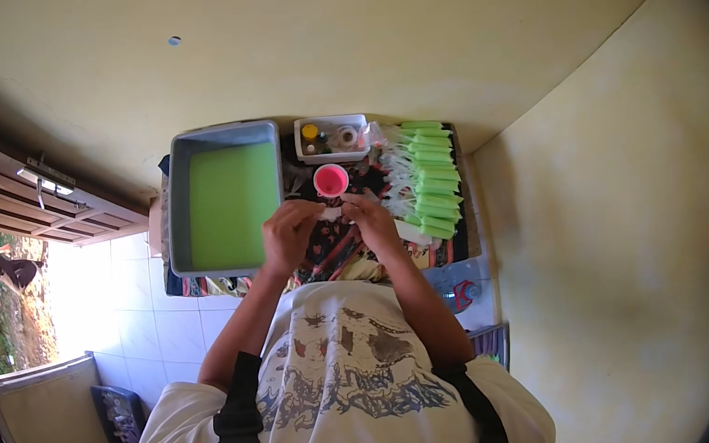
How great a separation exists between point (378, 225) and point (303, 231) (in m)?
0.129

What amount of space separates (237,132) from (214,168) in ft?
0.471

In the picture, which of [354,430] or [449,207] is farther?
[449,207]

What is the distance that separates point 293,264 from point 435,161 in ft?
1.849

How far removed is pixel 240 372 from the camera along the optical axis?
320 mm

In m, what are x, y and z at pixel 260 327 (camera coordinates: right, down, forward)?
(-0.154, 0.181, 0.445)

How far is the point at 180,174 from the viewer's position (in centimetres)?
65.9

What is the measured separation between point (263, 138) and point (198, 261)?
1.403ft

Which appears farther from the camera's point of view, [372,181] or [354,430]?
[372,181]

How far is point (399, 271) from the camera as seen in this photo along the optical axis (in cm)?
47.5

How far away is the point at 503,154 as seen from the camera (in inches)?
42.12

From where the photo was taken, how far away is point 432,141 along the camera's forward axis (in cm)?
81.7

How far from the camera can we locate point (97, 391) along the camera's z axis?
106.1 cm

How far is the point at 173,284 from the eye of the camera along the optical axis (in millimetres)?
712

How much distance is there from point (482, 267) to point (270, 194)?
1.025 meters

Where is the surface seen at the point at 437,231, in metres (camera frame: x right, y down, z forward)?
(0.248, 0.030, 0.837)

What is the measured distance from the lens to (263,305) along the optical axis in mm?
444

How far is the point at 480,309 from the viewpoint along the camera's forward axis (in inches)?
50.19

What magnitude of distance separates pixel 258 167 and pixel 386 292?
1.692ft

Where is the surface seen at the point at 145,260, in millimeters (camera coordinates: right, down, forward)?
(-1195, 242, 1335)
